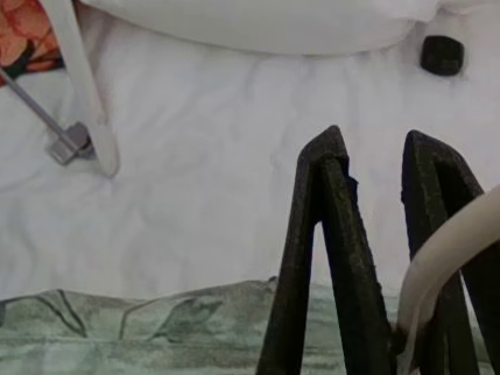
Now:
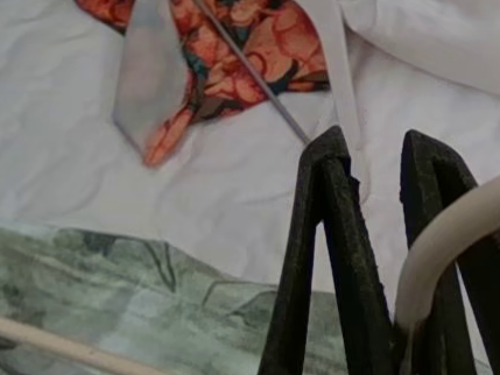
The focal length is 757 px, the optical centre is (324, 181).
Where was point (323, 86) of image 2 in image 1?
[60, 63]
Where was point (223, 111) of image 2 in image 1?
out of view
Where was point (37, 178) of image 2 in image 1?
out of view
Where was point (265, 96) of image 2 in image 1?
[1, 80]
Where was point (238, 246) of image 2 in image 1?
out of view
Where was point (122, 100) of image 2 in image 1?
out of view
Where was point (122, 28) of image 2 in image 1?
out of view
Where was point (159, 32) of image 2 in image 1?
out of view
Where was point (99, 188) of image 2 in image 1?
out of view
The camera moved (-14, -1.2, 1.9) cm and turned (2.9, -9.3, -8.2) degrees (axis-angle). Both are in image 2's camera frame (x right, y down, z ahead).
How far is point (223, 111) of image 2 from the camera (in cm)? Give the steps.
Same point in image 1: out of view, so can't triangulate
Depth ~ 88.7 cm
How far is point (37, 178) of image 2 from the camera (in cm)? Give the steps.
Same point in image 1: out of view, so can't triangulate
Depth ~ 82.5 cm
